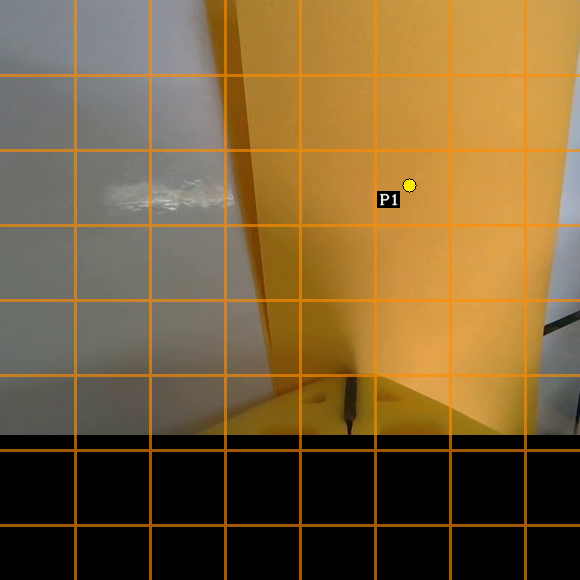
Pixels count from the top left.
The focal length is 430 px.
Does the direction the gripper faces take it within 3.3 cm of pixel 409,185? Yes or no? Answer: No.
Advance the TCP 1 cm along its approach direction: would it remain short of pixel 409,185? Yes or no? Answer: Yes.
